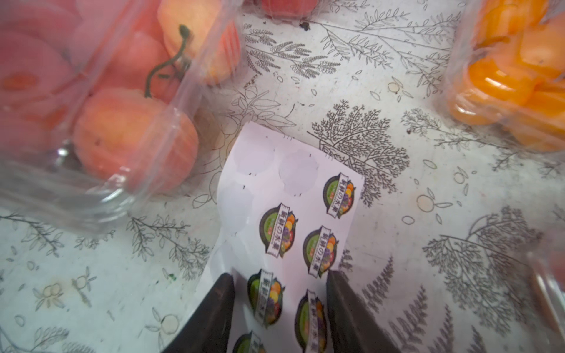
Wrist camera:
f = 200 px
(1) will need to grip the small sticker at (265, 289), how wide is it
[centimetres]
Solution: Around 1.5 cm across.
(2) distance the small sticker at (265, 289) and the sticker sheet at (289, 193)
[centimetres]
Solution: Straight line: 4.1 cm.
